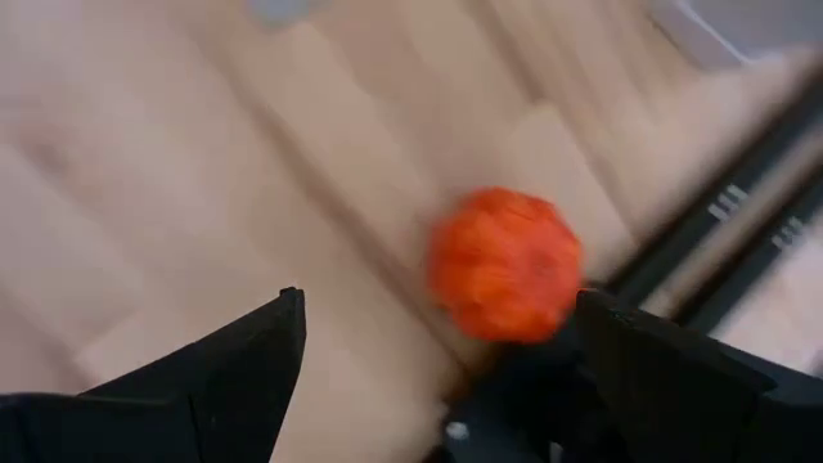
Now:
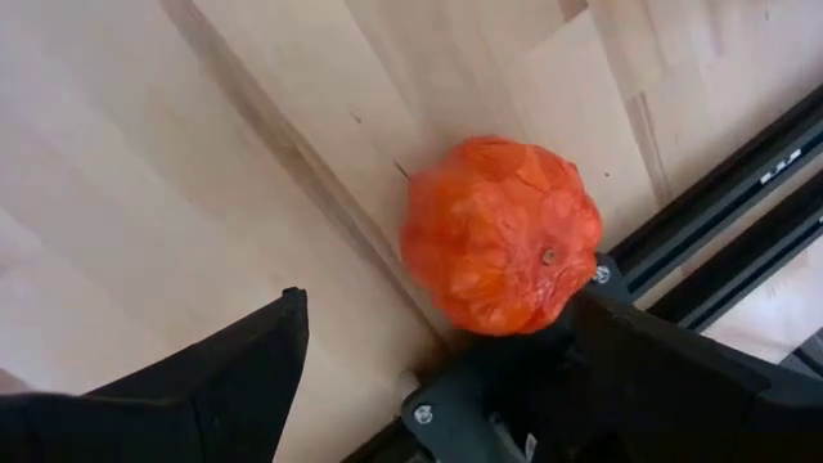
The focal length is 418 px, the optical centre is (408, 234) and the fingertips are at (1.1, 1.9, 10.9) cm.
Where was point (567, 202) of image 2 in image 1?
[551, 226]
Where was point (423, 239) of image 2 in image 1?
[443, 265]
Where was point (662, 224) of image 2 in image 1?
[642, 257]
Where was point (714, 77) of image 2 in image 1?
[657, 139]
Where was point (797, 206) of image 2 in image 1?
[752, 236]
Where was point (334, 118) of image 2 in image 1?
[373, 188]
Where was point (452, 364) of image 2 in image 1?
[476, 387]
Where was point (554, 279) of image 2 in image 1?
[549, 287]
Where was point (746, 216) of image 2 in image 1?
[714, 247]
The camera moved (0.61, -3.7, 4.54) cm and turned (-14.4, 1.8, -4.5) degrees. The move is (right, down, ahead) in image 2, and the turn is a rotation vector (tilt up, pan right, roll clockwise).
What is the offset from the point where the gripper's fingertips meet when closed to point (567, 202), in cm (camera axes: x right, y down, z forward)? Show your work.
Same point in image 1: (551, 226)
Lens distortion: small
Corrected for the turn = (551, 226) rotated by (14.4, -1.8, 4.5) degrees = (545, 130)
Parallax in y = 130 − 202 = -72 px
Pixels from centre = 130 − 234 = -104 px
Depth = (focal length × move down − pixels from centre × move ahead) / parallax = (418 × (-3.7) − (-104) × 4.54) / (-72) = (-1546.6 − (-472.16)) / (-72) = -1074.44 / (-72) = 14.9 cm
Right of the camera = (x − centre x) × depth / focal length = (567 − 408) × 14.9 / 418 = 5.7 cm
Down from the camera = (y − centre y) × depth / focal length = (202 − 234) × 14.9 / 418 = -1.1 cm
Offset = (right, down, depth) − fingertips = (5.7, -1.1, 14.9) − (1.1, 1.9, 10.9) = (4.6, -3.0, 4.0) cm
Between the fingers? no
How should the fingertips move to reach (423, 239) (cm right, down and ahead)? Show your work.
Same point in image 1: (443, 265)
Lens distortion: small
Corrected for the turn = (443, 265) rotated by (14.4, -1.8, 4.5) degrees = (432, 161)
Parallax in y = 161 − 239 = -78 px
Pixels from centre = 161 − 234 = -73 px
Depth = (focal length × move down − pixels from centre × move ahead) / parallax = (418 × (-3.7) − (-73) × 4.54) / (-78) = (-1546.6 − (-331.42)) / (-78) = -1215.18 / (-78) = 15.6 cm
Right of the camera = (x − centre x) × depth / focal length = (423 − 408) × 15.6 / 418 = 0.6 cm
Down from the camera = (y − centre y) × depth / focal length = (239 − 234) × 15.6 / 418 = 0.2 cm
Offset = (right, down, depth) − fingertips = (0.6, 0.2, 15.6) − (1.1, 1.9, 10.9) = (-0.5, -1.7, 4.7) cm
Between the fingers? no
